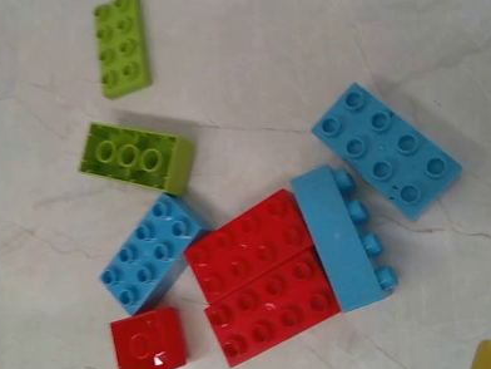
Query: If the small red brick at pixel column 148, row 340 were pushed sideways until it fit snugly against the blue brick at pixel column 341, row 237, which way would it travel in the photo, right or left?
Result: right
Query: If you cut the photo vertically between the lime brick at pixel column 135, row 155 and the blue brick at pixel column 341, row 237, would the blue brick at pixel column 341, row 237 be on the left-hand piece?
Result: no
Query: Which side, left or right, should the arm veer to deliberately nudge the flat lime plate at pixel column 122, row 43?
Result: left
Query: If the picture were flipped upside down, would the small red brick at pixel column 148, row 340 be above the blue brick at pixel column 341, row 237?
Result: yes
